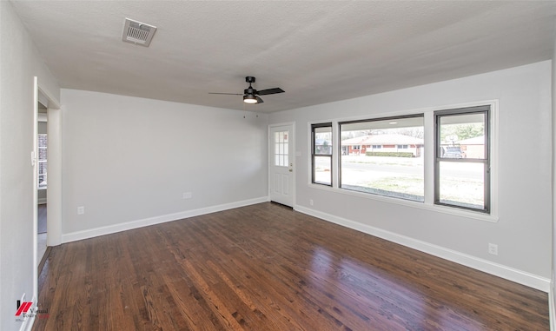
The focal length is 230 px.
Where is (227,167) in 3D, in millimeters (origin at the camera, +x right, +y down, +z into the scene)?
(-1219, 42, 5551)

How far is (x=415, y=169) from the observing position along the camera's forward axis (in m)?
3.61

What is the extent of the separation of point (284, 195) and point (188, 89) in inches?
133

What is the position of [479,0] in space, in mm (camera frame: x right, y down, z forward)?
(1298, -1061, 1487)

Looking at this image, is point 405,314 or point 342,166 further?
point 342,166

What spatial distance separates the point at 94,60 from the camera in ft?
8.13

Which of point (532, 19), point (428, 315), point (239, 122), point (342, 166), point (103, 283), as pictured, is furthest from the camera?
point (239, 122)

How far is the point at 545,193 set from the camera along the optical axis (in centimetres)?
247

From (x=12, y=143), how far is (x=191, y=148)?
3382mm

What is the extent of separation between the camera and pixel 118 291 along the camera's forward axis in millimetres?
2445

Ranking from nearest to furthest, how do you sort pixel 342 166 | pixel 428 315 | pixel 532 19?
1. pixel 532 19
2. pixel 428 315
3. pixel 342 166

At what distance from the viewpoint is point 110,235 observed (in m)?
4.00

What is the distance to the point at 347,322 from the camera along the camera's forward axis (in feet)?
6.57

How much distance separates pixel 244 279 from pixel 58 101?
12.2 ft

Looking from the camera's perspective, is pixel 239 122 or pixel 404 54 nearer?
pixel 404 54

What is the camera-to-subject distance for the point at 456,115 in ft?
10.2

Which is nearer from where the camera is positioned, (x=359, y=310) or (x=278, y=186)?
(x=359, y=310)

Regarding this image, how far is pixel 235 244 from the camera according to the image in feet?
11.8

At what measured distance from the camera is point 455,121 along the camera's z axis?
3.11 m

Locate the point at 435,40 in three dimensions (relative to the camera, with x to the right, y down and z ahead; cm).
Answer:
(137, -109, 201)

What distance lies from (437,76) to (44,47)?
430 centimetres

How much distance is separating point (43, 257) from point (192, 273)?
2.15 m

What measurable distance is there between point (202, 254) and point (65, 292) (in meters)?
1.44
